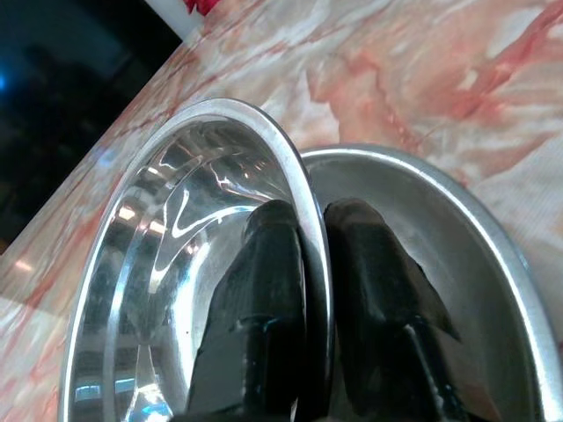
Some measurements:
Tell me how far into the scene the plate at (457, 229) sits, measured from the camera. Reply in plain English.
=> The range from the camera to the plate at (457, 229) is 11 cm.
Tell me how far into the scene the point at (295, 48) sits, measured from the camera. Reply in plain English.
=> The range from the camera to the point at (295, 48) is 35 cm.
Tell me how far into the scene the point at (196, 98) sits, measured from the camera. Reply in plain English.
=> The range from the camera to the point at (196, 98) is 47 cm.
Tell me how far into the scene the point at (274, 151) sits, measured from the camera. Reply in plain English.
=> The range from the camera to the point at (274, 151) is 9 cm.
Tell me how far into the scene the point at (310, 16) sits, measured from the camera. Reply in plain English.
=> The range from the camera to the point at (310, 16) is 38 cm.
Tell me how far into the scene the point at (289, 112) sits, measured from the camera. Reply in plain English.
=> The range from the camera to the point at (289, 112) is 29 cm.
